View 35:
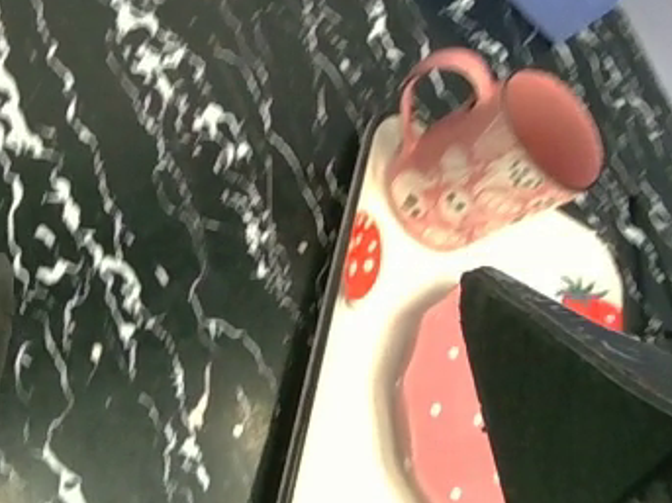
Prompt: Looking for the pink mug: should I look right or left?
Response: Right

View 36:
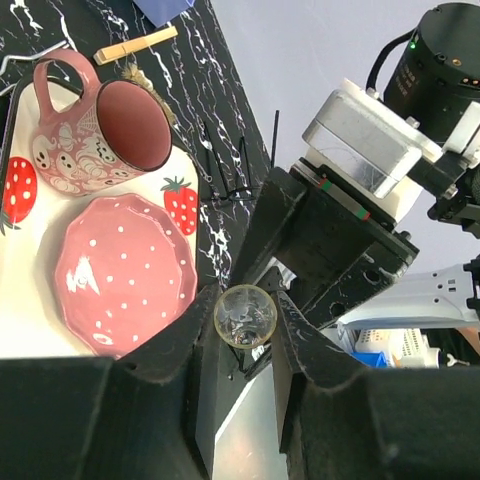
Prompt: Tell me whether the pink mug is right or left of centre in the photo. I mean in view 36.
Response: Left

